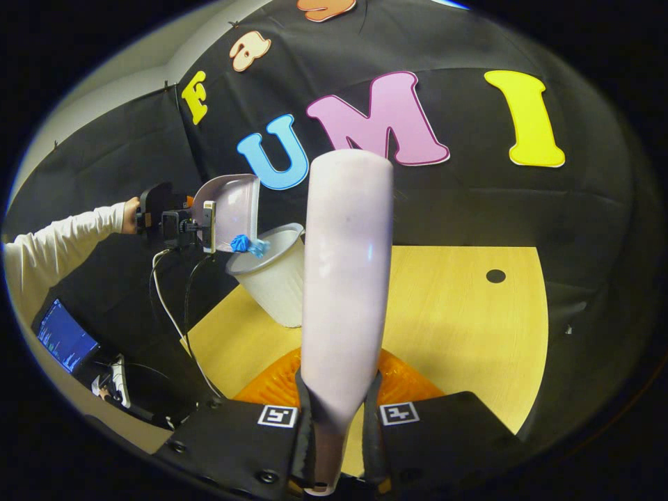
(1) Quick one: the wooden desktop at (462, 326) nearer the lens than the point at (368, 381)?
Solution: no
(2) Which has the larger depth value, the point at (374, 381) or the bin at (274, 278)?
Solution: bin at (274, 278)
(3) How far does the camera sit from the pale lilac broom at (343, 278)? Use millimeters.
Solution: 83
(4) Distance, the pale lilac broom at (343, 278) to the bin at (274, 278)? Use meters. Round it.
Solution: 0.37
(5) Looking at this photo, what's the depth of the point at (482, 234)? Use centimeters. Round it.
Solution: 53
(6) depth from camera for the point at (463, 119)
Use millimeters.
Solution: 364
